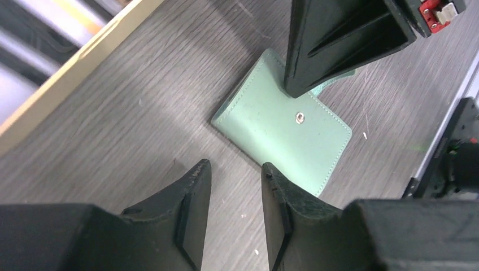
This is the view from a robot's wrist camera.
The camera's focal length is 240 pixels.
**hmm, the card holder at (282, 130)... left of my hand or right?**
right

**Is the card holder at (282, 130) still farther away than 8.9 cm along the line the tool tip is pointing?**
no

